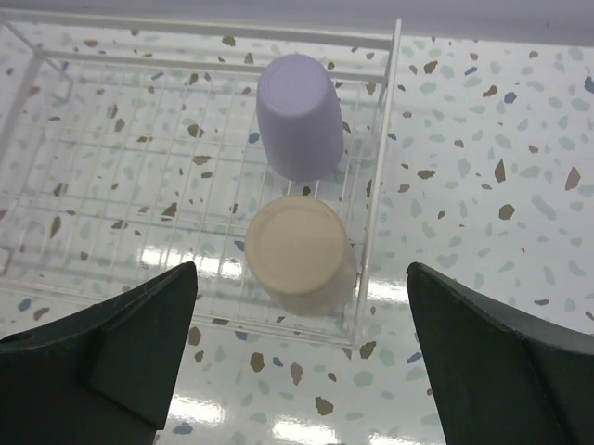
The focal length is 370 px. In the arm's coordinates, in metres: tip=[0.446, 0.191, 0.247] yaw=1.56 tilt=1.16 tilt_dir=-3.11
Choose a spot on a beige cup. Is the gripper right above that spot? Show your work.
Beige cup: pixel (300, 255)
Spot straight below the gripper: (310, 288)
Error right in the image: about -0.005 m
Error up in the image: about 0.019 m
Image right, in the arm's axes = (cos(yaw), sin(yaw)) = (cos(1.56), sin(1.56)) = (0.011, 1.000)
Image up, in the arm's axes = (-sin(yaw), cos(yaw)) = (-1.000, 0.011)
Move = error right * image right + error up * image up = -0.005 * (0.011, 1.000) + 0.019 * (-1.000, 0.011) = (-0.019, -0.005) m
Goal = tip + move = (0.446, 0.191) + (-0.019, -0.005) = (0.427, 0.186) m
Distance to move = sqrt((-0.019)^2 + (-0.005)^2) = 0.01965 m
Lined up (within 0.02 m)? 0.01965 < 0.02, so yes
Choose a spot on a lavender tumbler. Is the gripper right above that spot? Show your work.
Lavender tumbler: pixel (298, 107)
Spot straight below the gripper: (310, 288)
Error right in the image: about -0.009 m
Error up in the image: about 0.131 m
Image right, in the arm's axes = (cos(yaw), sin(yaw)) = (cos(1.56), sin(1.56)) = (0.011, 1.000)
Image up, in the arm's axes = (-sin(yaw), cos(yaw)) = (-1.000, 0.011)
Move = error right * image right + error up * image up = -0.009 * (0.011, 1.000) + 0.131 * (-1.000, 0.011) = (-0.131, -0.008) m
Goal = tip + move = (0.446, 0.191) + (-0.131, -0.008) = (0.315, 0.183) m
Distance to move = sqrt((-0.131)^2 + (-0.008)^2) = 0.131 m
Lined up (within 0.02 m)? 0.131 >= 0.02, so no
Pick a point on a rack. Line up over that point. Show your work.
Rack: pixel (136, 173)
Spot straight below the gripper: (310, 288)
Error right in the image: about -0.215 m
Error up in the image: about 0.154 m
Image right, in the arm's axes = (cos(yaw), sin(yaw)) = (cos(1.56), sin(1.56)) = (0.011, 1.000)
Image up, in the arm's axes = (-sin(yaw), cos(yaw)) = (-1.000, 0.011)
Move = error right * image right + error up * image up = -0.215 * (0.011, 1.000) + 0.154 * (-1.000, 0.011) = (-0.156, -0.213) m
Goal = tip + move = (0.446, 0.191) + (-0.156, -0.213) = (0.290, -0.022) m
Distance to move = sqrt((-0.156)^2 + (-0.213)^2) = 0.264 m
Already lined up (within 0.02 m)? 0.264 >= 0.02, so no
